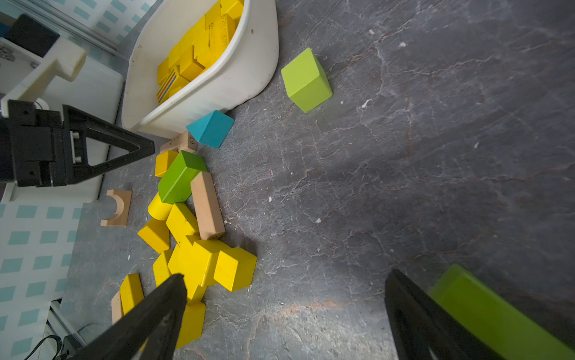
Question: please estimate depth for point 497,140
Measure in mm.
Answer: Approximately 115 millimetres

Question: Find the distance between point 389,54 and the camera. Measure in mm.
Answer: Approximately 158 millimetres

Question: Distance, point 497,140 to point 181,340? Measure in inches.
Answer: Approximately 11.4 inches

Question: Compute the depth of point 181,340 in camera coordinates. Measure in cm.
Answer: Approximately 19.4 centimetres

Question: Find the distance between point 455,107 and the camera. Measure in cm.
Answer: Approximately 12.9 centimetres

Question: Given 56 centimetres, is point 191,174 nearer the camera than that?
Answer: Yes

